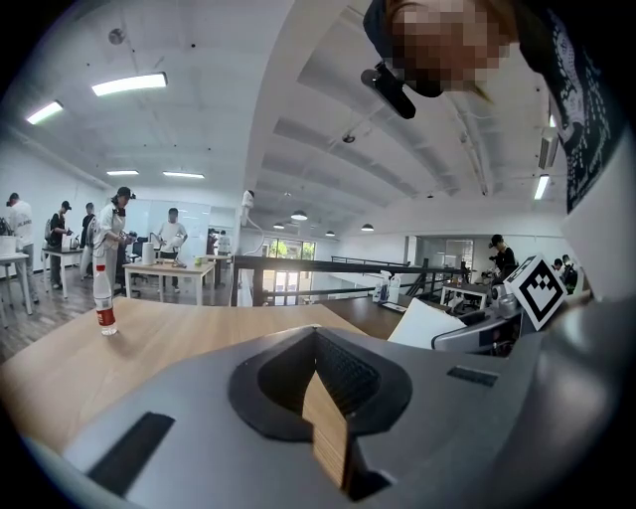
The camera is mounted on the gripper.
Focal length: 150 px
Input: Given the spot at pixel <327, 120> and the spot at pixel <227, 265>, return the one farther from the camera.
Output: The spot at pixel <227, 265>
Input: Given the spot at pixel <327, 226> and the spot at pixel <400, 192>, return the one farther from the camera.
Output: The spot at pixel <327, 226>
Input: Given the spot at pixel <397, 206> and the spot at pixel <395, 307>, return the one farther from the camera.
Output: The spot at pixel <397, 206>
Input: Depth estimate for the spot at pixel <225, 294>, please.
Output: ~9 feet
